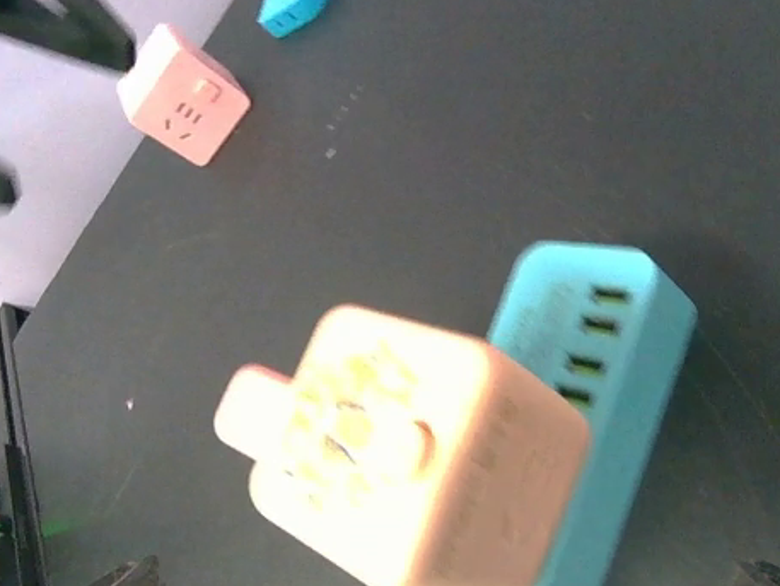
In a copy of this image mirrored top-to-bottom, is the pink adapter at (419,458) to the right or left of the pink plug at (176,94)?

right

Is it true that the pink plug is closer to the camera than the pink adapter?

no

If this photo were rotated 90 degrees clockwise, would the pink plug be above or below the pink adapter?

above

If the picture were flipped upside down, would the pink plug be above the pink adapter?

no

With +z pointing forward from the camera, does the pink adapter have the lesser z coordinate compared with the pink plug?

yes

